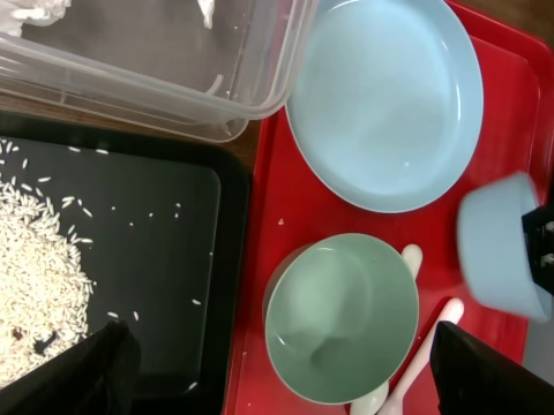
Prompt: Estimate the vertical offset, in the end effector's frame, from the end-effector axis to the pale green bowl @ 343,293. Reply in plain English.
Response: Go 12.4 cm down.

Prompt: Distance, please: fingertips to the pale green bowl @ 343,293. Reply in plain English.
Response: That's about 21.8 cm.

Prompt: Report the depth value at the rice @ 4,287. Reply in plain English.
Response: 22.4 cm or so.

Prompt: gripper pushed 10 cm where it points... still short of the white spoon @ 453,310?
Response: Yes.

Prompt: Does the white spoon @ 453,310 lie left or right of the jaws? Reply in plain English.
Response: From what I can see, right.

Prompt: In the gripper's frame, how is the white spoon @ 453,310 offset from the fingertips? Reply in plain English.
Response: Move 15.3 cm right, 16.2 cm down and 19.5 cm forward.

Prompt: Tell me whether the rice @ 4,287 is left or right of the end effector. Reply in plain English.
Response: It's left for the rice @ 4,287.

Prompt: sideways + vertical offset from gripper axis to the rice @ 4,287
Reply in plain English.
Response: Aligning the claw with the rice @ 4,287 in the end effector's frame takes 17.0 cm left and 6.9 cm down.

